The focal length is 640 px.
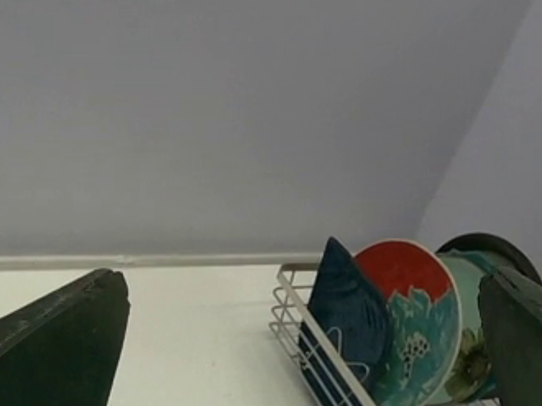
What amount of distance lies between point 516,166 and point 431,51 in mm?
240

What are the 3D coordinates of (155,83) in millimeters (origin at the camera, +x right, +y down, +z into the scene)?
(-140, -147, 802)

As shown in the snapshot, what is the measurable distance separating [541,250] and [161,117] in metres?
0.614

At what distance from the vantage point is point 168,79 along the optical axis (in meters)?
0.807

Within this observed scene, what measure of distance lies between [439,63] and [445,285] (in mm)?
429

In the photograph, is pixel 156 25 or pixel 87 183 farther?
pixel 87 183

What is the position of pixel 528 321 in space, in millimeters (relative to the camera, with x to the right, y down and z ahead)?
(47, 22, 113)

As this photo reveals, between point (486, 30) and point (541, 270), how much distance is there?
1.285 feet

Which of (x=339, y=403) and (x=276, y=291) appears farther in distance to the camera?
(x=276, y=291)

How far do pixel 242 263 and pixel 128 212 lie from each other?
204mm

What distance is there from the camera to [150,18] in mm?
751

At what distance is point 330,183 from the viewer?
41.16 inches

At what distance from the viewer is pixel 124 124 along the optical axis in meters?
0.816

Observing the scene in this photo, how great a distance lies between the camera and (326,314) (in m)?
0.787

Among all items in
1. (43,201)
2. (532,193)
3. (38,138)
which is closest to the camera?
(38,138)

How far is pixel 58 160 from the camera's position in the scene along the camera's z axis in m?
0.806

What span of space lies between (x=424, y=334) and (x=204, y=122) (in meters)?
0.396

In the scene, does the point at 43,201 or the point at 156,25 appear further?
the point at 43,201

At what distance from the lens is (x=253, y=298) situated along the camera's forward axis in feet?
3.048

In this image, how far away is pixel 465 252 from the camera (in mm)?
847

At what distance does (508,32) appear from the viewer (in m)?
1.023

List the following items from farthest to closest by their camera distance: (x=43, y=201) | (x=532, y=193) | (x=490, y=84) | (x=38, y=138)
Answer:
(x=490, y=84), (x=532, y=193), (x=43, y=201), (x=38, y=138)

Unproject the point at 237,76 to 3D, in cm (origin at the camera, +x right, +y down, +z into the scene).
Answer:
(-4.3, -16.5, 84.8)
